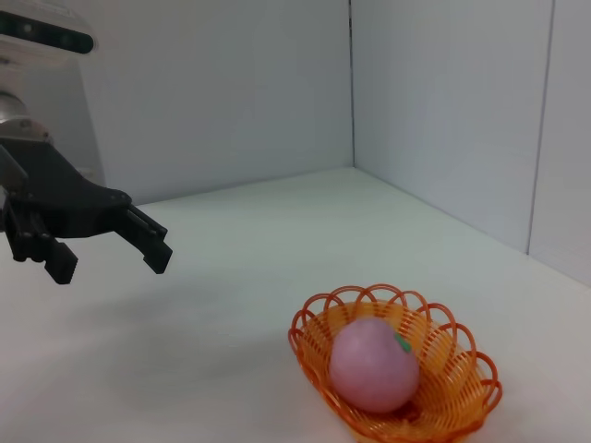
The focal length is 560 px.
What's the distance from my viewpoint to the spot at 426,367?
a) 1.05 m
b) 0.42 m
c) 0.66 m
b

Distance, the spot at 547,149 to the spot at 146,102?
a) 0.36 m
b) 0.53 m
c) 0.24 m
b

Estimate the real-world distance between the spot at 202,306 and the spot at 53,84.
a) 0.54 m
b) 0.38 m
a

Measure the straight-line distance from the spot at 426,367 to the spot at 148,181.
a) 0.14 m
b) 0.56 m
c) 0.28 m
d) 1.10 m
b

Compared to the spot at 202,306, how much farther from the lens is the spot at 146,102?
a) 0.52 m
b) 0.24 m
c) 0.35 m
b

What is the depth value of the spot at 547,149?
a) 1.74 m
b) 0.97 m
c) 0.54 m
d) 0.30 m
c

In this photo, does the spot at 53,84 lie less than 0.5 m from the point the shot was taken from?
a) No
b) Yes
a

